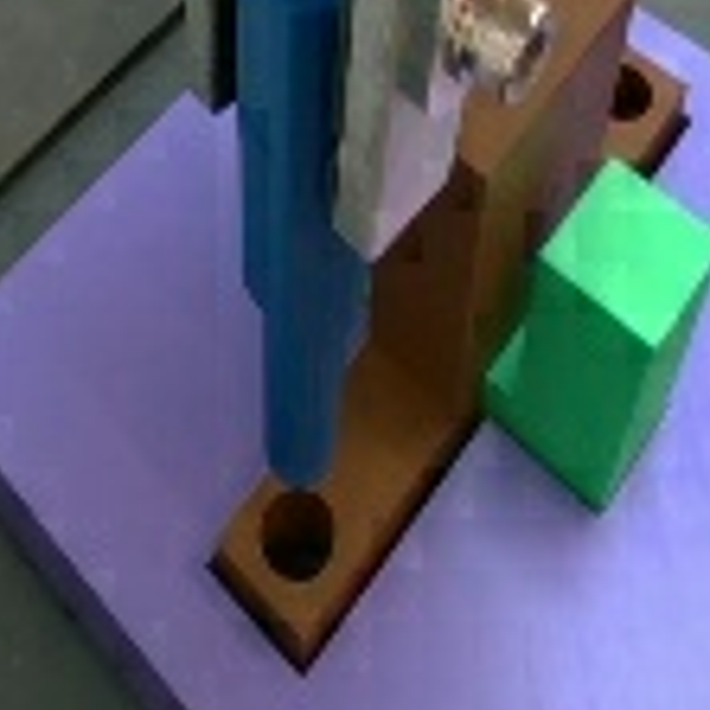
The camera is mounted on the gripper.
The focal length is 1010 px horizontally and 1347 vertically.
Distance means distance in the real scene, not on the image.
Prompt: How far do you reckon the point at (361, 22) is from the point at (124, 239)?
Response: Around 0.197 m

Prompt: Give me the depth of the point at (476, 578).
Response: Around 0.256 m

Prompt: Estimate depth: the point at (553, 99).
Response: Around 0.222 m

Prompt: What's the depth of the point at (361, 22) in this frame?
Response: Around 0.119 m

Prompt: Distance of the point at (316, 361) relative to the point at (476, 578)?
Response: Around 0.095 m

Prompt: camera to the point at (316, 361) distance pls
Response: Around 0.178 m

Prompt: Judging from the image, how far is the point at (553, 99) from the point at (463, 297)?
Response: Around 0.039 m

